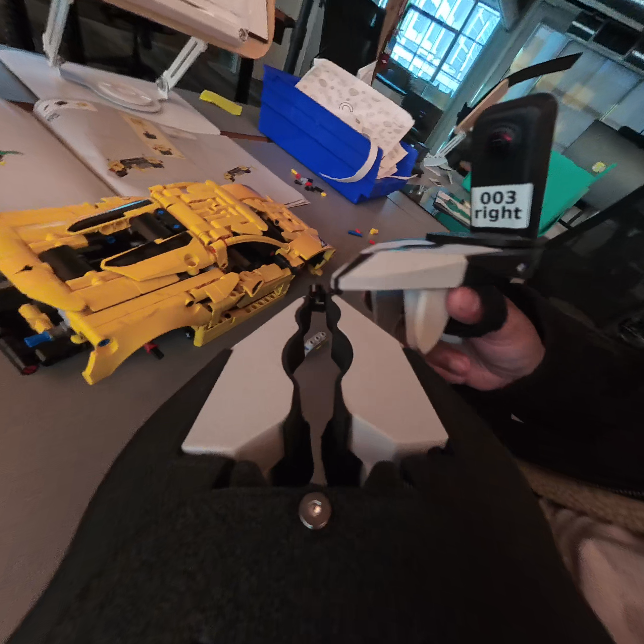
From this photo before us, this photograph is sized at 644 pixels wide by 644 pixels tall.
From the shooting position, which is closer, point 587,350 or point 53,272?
point 53,272

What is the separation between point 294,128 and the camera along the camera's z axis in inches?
20.11

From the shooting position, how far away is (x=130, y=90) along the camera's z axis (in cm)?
40.0

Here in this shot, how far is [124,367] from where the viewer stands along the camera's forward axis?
0.17 m

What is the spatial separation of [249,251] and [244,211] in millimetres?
34

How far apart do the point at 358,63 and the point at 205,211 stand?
5.117ft

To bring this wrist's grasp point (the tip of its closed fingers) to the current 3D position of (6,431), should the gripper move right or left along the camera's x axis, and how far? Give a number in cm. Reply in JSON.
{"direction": "left", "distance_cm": 15.2}

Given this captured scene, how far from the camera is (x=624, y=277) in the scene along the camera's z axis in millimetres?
904

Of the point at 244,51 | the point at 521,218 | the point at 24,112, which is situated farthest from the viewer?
the point at 244,51

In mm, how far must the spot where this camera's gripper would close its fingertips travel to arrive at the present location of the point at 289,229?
152

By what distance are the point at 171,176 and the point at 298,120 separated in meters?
0.31

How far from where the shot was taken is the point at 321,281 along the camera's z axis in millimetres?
317

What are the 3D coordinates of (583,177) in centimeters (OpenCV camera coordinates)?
(96.4, -53.0, 99.4)

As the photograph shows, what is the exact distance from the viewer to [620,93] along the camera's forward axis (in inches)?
178.17

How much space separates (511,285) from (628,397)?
141 mm

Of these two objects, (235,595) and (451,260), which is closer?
(235,595)

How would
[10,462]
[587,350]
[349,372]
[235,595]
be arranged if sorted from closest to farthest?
1. [235,595]
2. [349,372]
3. [10,462]
4. [587,350]

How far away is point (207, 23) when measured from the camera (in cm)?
31.6

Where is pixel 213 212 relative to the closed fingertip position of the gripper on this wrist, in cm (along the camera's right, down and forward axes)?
(-8.0, -6.6, 4.6)

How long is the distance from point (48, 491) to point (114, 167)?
0.906ft

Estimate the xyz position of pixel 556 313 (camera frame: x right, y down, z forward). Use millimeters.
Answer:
(201, -7, 231)

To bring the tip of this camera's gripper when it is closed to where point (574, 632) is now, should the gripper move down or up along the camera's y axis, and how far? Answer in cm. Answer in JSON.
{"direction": "down", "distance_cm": 5.9}

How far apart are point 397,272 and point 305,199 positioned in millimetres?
361

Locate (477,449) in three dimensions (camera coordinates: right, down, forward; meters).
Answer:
(0.037, 0.030, 0.064)

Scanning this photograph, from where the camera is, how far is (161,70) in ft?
7.03

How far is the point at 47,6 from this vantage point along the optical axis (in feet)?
6.71

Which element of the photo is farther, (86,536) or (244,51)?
(244,51)
